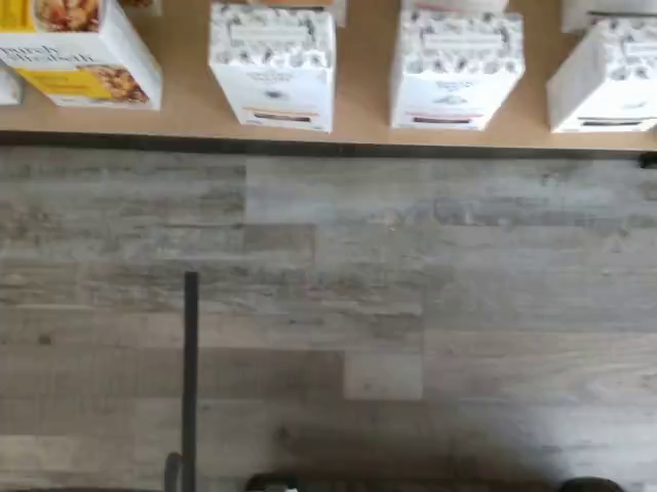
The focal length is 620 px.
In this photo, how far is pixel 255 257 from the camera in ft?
2.800

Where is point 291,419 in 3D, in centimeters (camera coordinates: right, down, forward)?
(-6.2, 21.7, 82.6)

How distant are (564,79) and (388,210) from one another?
27.4 centimetres

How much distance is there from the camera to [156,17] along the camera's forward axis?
82.0 cm

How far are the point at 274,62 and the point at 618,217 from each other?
527 mm

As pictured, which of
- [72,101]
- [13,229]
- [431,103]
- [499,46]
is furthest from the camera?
[13,229]

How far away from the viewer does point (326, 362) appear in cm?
83.4

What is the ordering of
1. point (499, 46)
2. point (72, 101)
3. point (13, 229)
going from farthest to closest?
point (13, 229) > point (72, 101) > point (499, 46)

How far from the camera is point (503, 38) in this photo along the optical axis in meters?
0.627

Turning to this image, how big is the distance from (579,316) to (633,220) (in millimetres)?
153

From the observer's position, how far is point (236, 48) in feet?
2.037

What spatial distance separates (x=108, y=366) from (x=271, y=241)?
27.6 cm

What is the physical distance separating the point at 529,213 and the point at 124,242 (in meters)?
0.561

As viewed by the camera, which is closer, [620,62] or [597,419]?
[620,62]

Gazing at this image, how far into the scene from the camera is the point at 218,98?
2.644 feet

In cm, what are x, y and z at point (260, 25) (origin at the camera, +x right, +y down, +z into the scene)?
(-7.7, -23.2, 62.0)

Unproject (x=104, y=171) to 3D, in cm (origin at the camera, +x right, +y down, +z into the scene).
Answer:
(-32.7, -12.0, 87.2)

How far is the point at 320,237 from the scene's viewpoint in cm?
85.6

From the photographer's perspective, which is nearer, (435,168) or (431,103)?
(431,103)

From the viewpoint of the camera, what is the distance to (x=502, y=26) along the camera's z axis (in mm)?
630

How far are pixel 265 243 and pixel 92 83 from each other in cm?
29.1

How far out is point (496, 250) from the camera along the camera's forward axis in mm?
851
